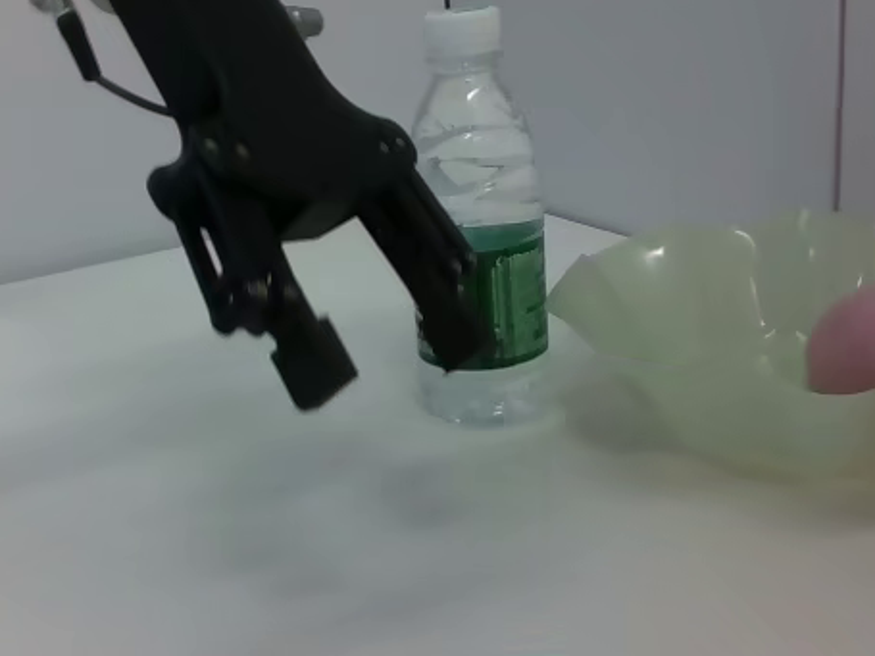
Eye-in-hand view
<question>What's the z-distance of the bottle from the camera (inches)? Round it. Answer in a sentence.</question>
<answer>Measured from the camera, the bottle is 19 inches away.</answer>
